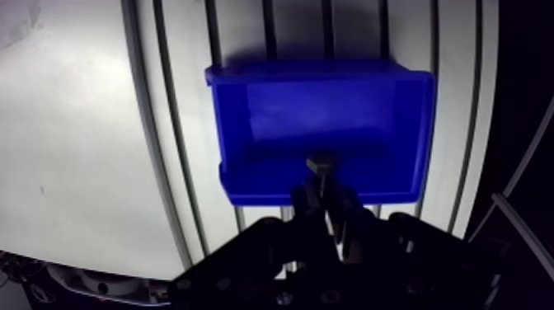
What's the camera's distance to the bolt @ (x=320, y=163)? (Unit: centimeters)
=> approximately 16.3 cm
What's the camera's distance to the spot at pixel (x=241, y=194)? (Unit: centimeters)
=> approximately 25.0 cm
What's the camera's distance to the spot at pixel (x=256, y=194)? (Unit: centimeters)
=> approximately 24.7 cm
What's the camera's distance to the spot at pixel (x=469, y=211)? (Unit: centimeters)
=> approximately 31.3 cm
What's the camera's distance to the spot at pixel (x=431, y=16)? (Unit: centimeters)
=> approximately 23.8 cm
